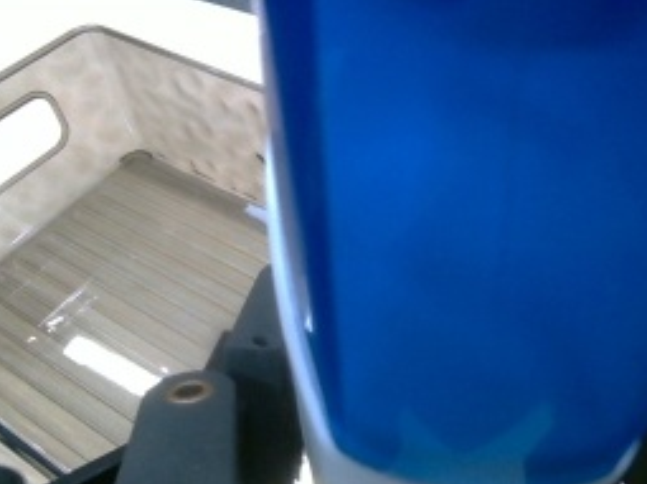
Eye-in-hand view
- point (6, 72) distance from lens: 0.246 meters.
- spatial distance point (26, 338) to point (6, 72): 0.116 meters.
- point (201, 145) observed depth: 0.292 meters.
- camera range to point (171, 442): 0.063 meters.
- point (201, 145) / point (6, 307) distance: 0.119 meters.
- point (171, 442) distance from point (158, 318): 0.198 meters.
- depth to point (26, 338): 0.249 meters.
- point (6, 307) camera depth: 0.259 meters.
